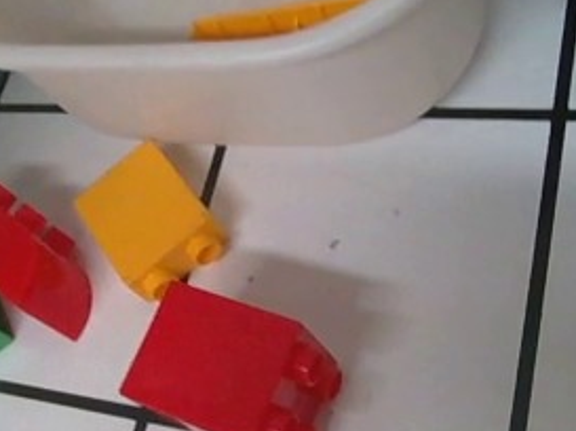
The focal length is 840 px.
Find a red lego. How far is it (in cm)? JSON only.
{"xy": [231, 372], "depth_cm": 19.6}
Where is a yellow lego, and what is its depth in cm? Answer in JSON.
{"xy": [152, 218], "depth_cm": 24.3}
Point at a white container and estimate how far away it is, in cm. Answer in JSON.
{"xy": [203, 87], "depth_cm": 21.1}
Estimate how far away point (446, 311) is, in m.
0.215
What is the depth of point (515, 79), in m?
0.235
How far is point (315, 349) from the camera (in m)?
0.196
